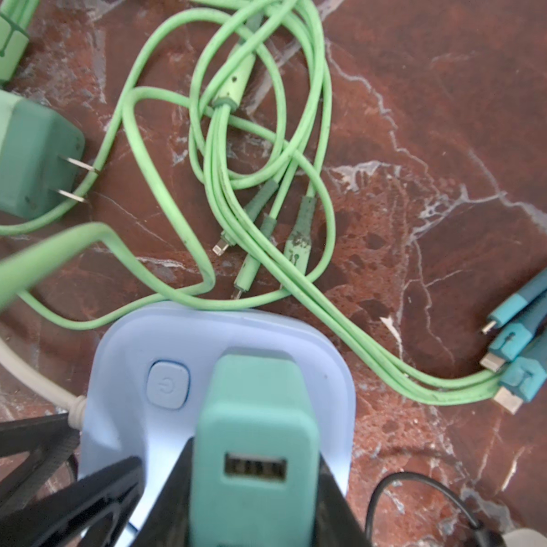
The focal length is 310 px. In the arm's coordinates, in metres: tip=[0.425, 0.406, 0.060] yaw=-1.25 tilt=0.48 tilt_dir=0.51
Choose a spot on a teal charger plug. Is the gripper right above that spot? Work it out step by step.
Teal charger plug: at (258, 437)
Going straight down, the gripper lands at: (241, 451)
Gap right in the image ≈ 0.008 m
Gap up in the image ≈ 0.020 m
Image right, in the arm's axes = (cos(yaw), sin(yaw)) = (cos(-1.25), sin(-1.25)) = (0.315, -0.949)
Image up, in the arm's axes = (-sin(yaw), cos(yaw)) = (0.949, 0.315)
Move = gap right * image right + gap up * image up = 0.008 * (0.315, -0.949) + 0.020 * (0.949, 0.315) = (0.022, -0.001) m
New position = tip + move = (0.425, 0.406) + (0.022, -0.001) = (0.447, 0.405) m
Length of the move = sqrt(0.022^2 + (-0.001)^2) = 0.022 m
Lined up (within 0.02 m)? 0.022 >= 0.02, so no
